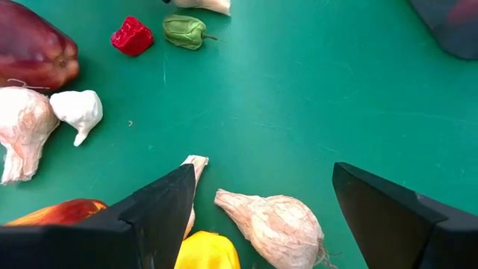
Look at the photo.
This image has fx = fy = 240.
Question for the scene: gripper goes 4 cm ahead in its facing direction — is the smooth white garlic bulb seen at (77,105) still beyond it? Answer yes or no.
Yes.
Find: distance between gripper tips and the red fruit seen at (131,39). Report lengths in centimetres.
The gap is 17.7 cm.
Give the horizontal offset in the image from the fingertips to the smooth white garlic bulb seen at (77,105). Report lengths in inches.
5.2 in to the left to line up with the smooth white garlic bulb seen at (77,105).
